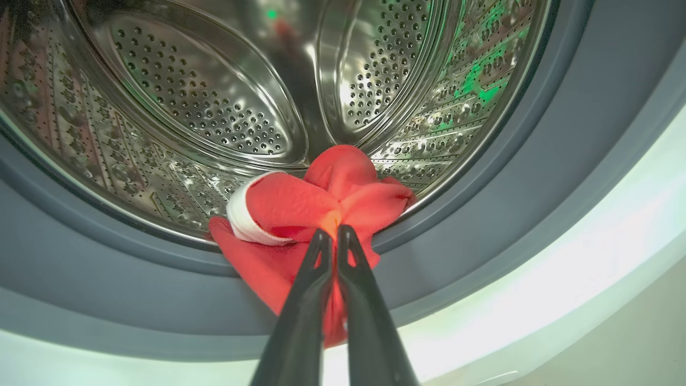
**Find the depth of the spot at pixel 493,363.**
roughly 21.3 centimeters

